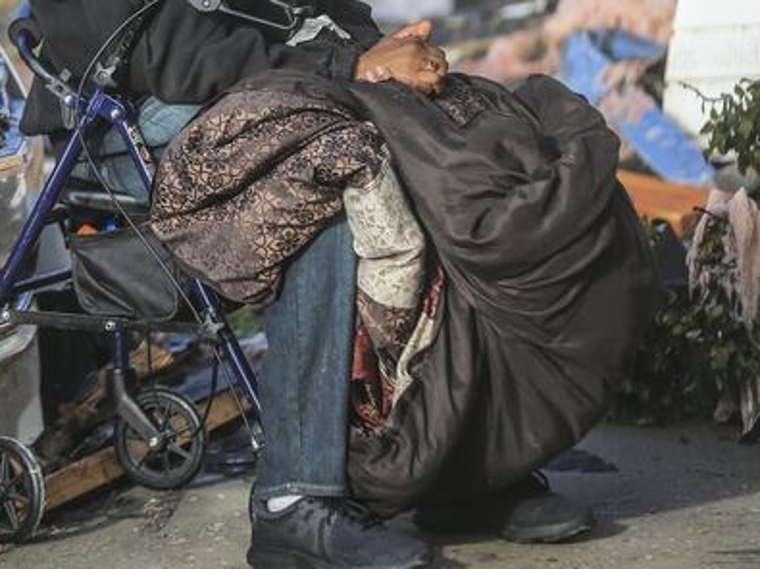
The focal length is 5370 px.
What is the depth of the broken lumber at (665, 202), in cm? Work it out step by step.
Edge pixels: (620, 179), (707, 200)
Physical size ≈ 21.0 cm
Size in pixels = √((707 - 620)² + (200 - 179)²) = 89 px
Depth = focal length × physical size / size in pixels = 5370 × 21.0 / 89 = 1267.1 cm
